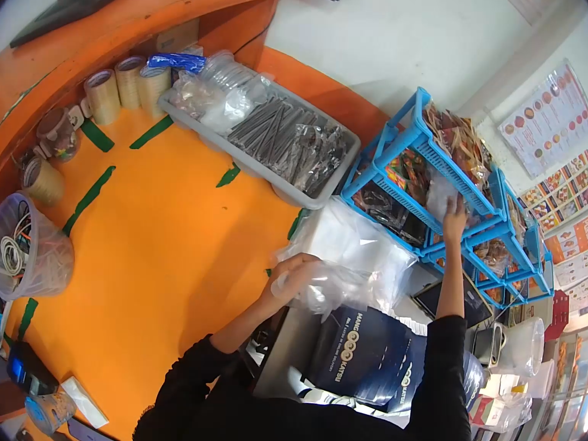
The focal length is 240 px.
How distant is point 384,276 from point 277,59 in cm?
68.3

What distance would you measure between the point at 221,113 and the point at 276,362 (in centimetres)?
58.5

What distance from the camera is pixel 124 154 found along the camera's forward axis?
1.556 ft

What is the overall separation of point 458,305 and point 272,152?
0.495 m

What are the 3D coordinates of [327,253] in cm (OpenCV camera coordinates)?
(7.4, 7.4, 51.7)

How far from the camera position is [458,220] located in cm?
39.4

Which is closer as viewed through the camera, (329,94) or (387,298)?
(387,298)

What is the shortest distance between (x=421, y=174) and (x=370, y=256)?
25.0 centimetres

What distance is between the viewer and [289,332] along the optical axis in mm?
447

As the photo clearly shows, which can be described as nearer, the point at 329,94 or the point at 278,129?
the point at 278,129

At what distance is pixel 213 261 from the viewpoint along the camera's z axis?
45.2 cm

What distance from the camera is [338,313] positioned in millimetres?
390

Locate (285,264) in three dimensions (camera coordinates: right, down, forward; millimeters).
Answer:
(-13, 68, 355)

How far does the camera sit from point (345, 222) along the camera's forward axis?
1.736 feet

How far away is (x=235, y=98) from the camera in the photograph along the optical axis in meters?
0.539

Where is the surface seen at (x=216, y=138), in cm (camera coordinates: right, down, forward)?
(-17.2, -18.2, 48.0)

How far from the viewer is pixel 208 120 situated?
0.507m

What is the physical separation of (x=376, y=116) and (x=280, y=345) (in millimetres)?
650

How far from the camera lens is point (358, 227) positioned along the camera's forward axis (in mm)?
537

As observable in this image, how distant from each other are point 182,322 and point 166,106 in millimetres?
503
